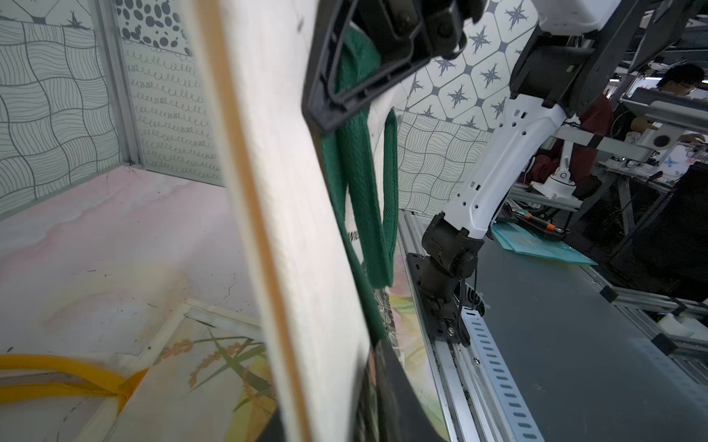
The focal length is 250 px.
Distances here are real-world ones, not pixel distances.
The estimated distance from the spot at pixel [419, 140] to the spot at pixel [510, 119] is 31.5 cm.
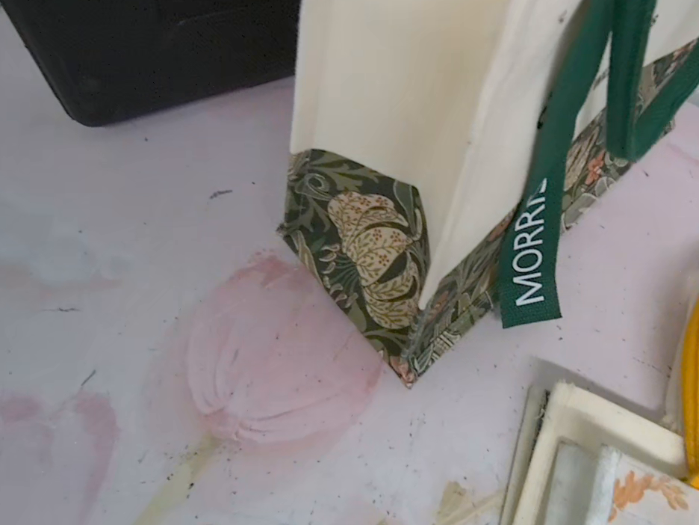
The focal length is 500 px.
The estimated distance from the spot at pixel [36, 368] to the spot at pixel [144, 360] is 4.7 cm.
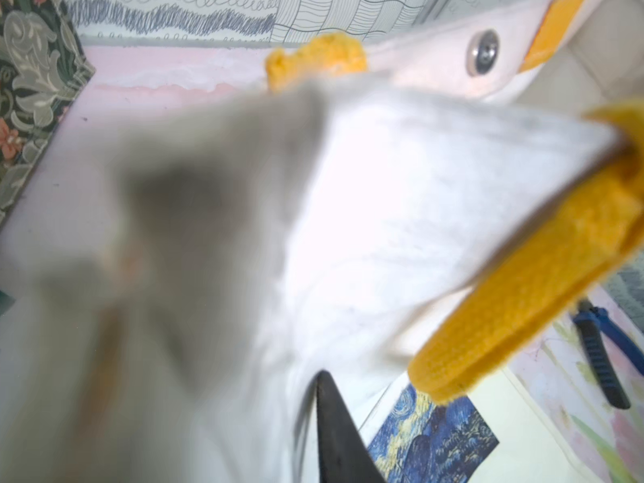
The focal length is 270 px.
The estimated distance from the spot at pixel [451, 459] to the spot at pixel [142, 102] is 44.1 cm.
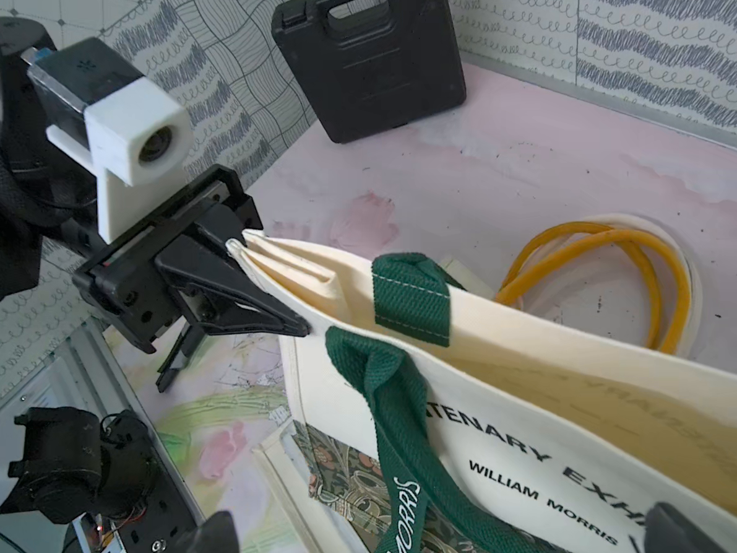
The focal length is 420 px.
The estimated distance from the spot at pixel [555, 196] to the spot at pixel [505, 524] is 41.2 cm.
